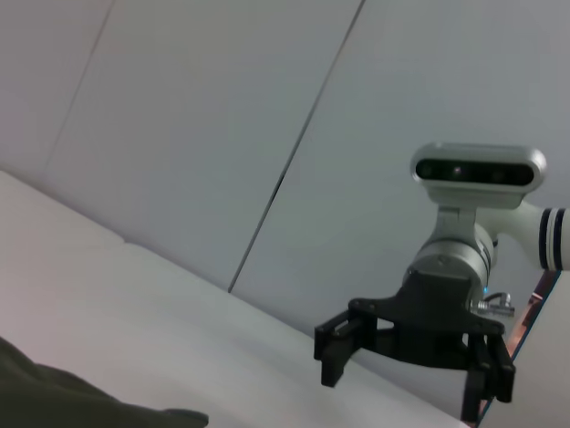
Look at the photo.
[request] closer to camera: the spot at pixel (22,54) or the spot at pixel (485,21)?
[reply] spot at pixel (485,21)
[request] Please tell me the depth of the spot at pixel (274,285) as seen from the camera. Answer in cm.
[reply] 86.8
[request] Tell me the distance between the spot at pixel (104,153) and the spot at pixel (12,135). Answer in cm.
[reply] 17.7
